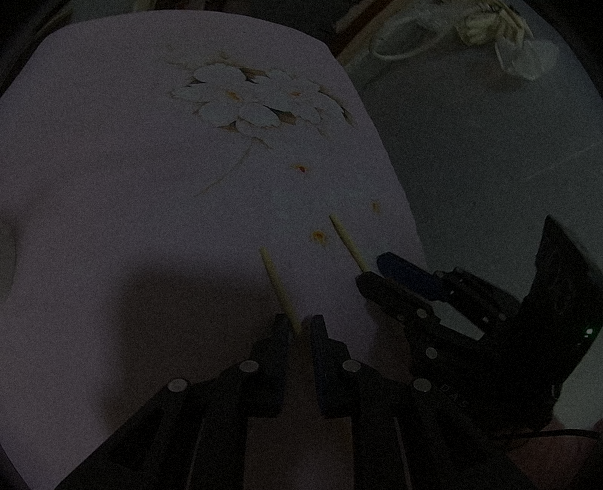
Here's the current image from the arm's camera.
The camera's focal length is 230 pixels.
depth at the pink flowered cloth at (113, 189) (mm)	93
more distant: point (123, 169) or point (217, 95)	point (217, 95)
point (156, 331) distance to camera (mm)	90
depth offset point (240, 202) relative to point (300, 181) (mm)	-25
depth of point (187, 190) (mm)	114
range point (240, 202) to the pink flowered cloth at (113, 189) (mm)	77
